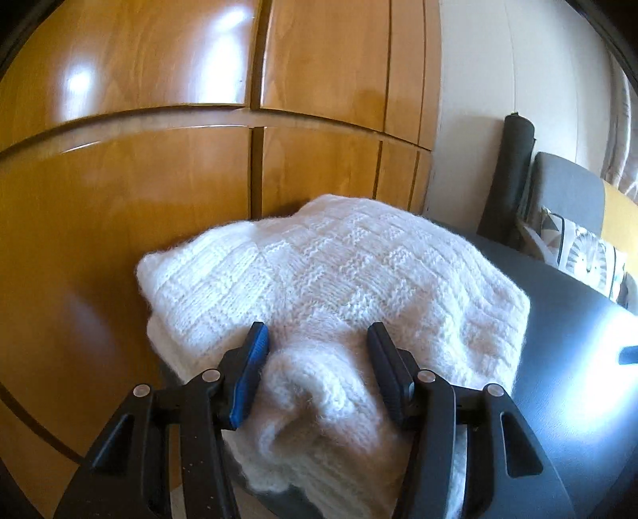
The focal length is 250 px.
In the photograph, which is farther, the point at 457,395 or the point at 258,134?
the point at 258,134

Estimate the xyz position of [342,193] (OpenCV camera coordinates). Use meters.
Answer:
(0.047, -0.125, 0.408)

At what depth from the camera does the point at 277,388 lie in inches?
2.99

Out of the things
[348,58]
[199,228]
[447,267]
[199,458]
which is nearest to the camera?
[199,458]

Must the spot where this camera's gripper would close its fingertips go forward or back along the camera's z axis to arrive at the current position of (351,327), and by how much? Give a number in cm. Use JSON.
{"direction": "back", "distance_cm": 2.6}

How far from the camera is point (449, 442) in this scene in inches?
1.59

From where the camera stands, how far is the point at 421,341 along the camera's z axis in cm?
9.8

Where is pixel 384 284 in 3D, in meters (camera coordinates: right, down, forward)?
(0.036, 0.010, 0.123)

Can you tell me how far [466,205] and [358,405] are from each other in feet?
4.152

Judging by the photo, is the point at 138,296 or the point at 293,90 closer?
the point at 138,296

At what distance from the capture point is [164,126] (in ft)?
0.475

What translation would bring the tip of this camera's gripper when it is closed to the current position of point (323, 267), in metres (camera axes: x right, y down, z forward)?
(0.005, -0.034, 0.003)

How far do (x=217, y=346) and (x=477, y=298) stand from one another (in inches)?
5.56

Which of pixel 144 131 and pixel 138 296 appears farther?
pixel 138 296

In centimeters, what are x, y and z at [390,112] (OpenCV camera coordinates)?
(16.8, -34.1, 45.1)

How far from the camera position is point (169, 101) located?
13.8cm

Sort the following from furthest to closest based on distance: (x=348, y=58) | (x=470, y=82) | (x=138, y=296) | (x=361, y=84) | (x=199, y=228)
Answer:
(x=470, y=82)
(x=361, y=84)
(x=348, y=58)
(x=199, y=228)
(x=138, y=296)

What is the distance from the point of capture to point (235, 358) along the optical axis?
8.0 cm

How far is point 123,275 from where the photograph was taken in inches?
6.05

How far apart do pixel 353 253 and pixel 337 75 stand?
0.305 metres

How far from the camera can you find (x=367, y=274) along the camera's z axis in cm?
12.9

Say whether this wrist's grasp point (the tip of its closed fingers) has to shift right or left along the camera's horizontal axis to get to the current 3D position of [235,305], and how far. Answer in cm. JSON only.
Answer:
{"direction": "left", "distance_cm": 3.7}

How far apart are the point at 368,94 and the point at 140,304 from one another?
467 millimetres

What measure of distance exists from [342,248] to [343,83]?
308mm

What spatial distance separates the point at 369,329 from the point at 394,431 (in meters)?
0.045

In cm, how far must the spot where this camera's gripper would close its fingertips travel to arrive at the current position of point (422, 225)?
11.1

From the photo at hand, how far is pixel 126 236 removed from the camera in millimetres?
148
